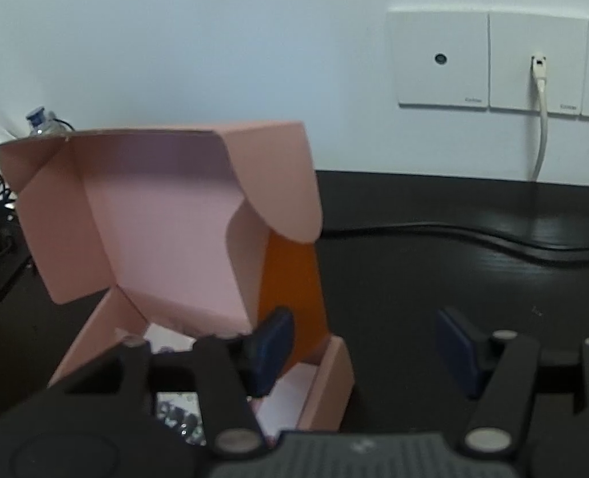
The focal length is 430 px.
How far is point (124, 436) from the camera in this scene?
57 millimetres

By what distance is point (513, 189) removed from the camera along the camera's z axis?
346 mm

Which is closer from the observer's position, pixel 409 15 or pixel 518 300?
pixel 518 300

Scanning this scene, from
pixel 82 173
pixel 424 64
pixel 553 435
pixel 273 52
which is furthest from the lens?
pixel 273 52

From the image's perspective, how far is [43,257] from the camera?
0.744 feet

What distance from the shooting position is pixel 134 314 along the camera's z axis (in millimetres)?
300

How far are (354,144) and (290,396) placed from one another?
278mm

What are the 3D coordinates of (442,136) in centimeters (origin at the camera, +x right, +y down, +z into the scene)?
(13.9, -9.7, 37.6)

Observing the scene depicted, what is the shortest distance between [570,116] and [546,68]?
5.2 centimetres

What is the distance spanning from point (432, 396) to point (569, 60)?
283 millimetres

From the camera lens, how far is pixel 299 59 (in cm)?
38.3

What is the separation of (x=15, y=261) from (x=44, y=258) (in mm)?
330

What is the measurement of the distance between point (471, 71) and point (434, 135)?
0.251 ft

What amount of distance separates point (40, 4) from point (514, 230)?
0.660m

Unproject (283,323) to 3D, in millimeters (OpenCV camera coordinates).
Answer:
(-3, 24, 118)

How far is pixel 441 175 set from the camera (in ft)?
1.315

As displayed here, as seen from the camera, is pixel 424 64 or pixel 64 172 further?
pixel 424 64

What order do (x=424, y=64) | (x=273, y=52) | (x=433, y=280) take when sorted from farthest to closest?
(x=273, y=52) > (x=424, y=64) > (x=433, y=280)

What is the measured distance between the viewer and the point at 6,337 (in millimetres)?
367

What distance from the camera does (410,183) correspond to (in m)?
0.385

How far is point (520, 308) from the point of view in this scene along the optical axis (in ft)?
0.845

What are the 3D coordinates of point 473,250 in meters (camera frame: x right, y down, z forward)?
(0.138, 0.010, 0.308)
